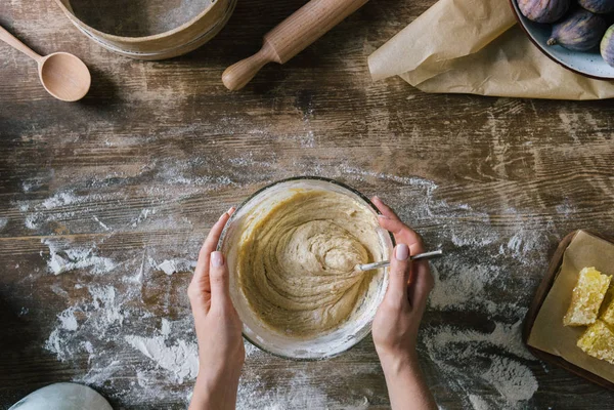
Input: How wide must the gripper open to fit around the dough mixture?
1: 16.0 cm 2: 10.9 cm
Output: 1: 16.0 cm
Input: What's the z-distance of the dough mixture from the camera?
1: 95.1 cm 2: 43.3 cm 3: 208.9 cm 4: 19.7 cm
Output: 1: 95.1 cm
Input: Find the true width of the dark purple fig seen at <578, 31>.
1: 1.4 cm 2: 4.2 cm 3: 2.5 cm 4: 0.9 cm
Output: 2: 4.2 cm
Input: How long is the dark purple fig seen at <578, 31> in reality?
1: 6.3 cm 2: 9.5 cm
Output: 1: 6.3 cm
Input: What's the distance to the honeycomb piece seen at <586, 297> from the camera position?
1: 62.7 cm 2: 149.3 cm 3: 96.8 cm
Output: 3: 96.8 cm
